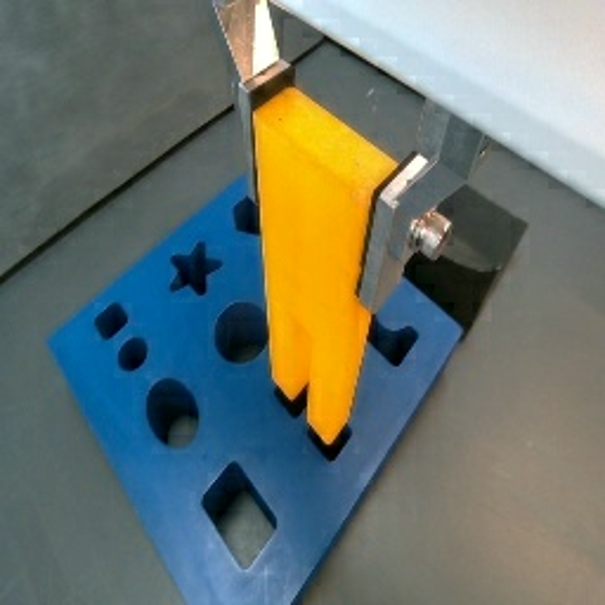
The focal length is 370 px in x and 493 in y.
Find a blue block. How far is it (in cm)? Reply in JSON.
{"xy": [152, 350], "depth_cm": 27.7}
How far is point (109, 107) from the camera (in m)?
0.419
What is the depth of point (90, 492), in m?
0.279
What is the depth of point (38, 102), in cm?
38.3
